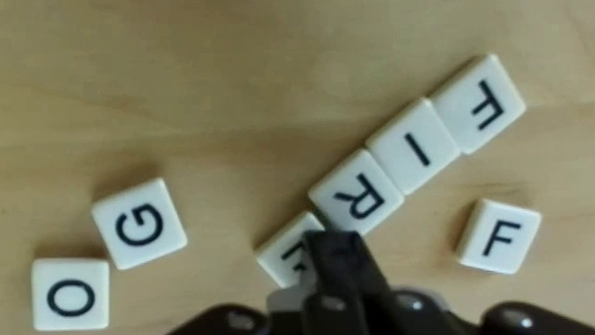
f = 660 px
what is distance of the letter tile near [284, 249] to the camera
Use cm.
About 17.2 centimetres from the camera.
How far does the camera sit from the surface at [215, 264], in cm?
It's 16.9 centimetres away.
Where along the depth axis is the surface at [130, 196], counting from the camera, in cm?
I'd say 15.2 centimetres.
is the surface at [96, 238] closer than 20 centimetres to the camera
yes
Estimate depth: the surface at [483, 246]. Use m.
Roughly 0.186 metres.
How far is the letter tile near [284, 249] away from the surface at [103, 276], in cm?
Close to 4.7 centimetres.
